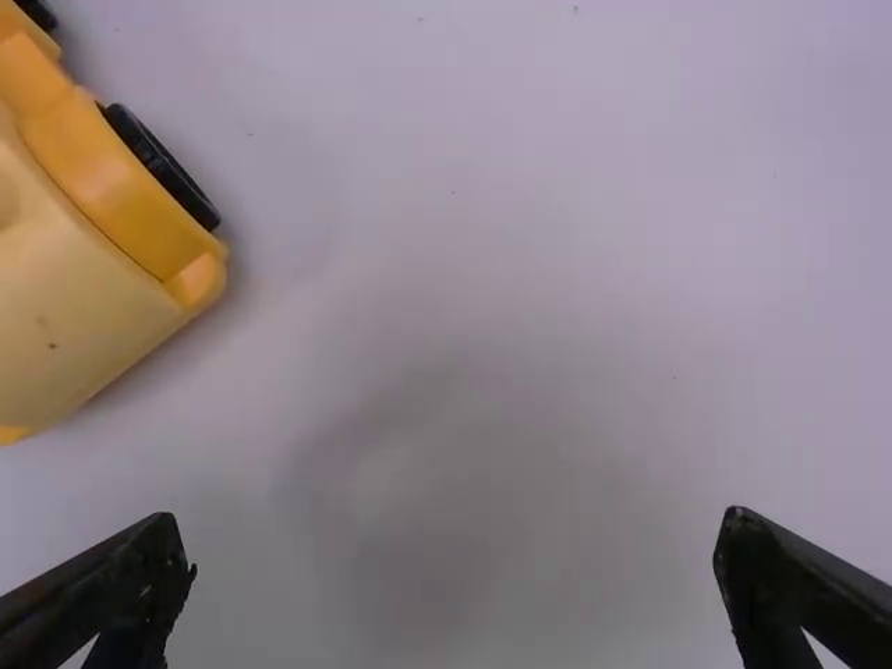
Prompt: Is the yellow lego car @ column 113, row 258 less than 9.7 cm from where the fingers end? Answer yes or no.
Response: yes

